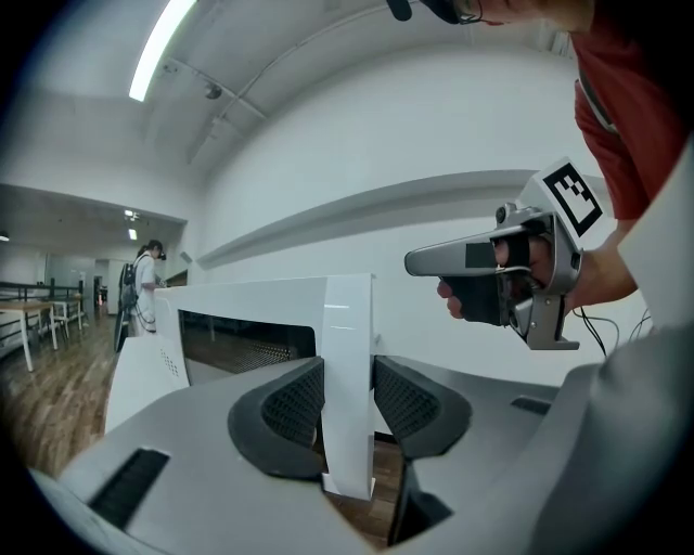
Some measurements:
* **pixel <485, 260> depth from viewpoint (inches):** 3.9
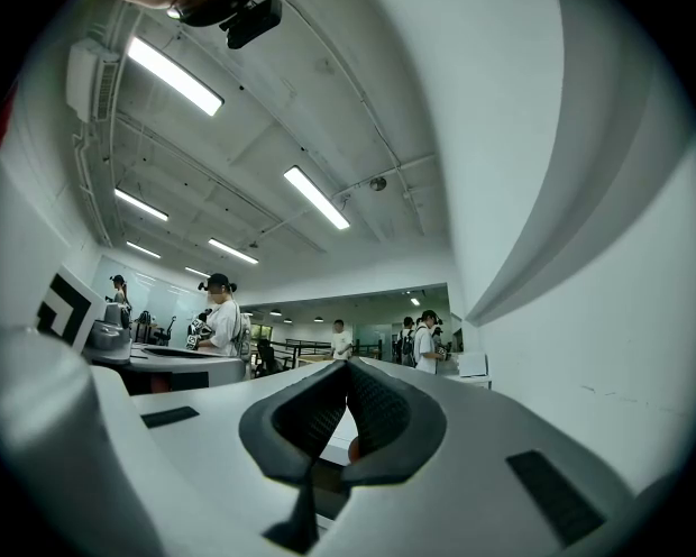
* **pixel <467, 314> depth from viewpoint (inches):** 71.6
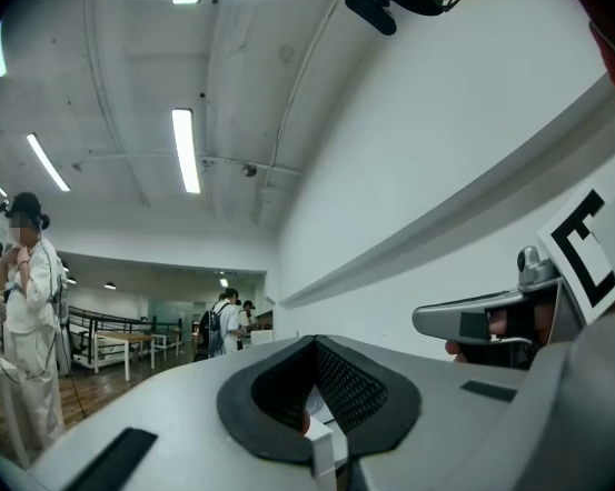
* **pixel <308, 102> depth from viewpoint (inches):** 58.2
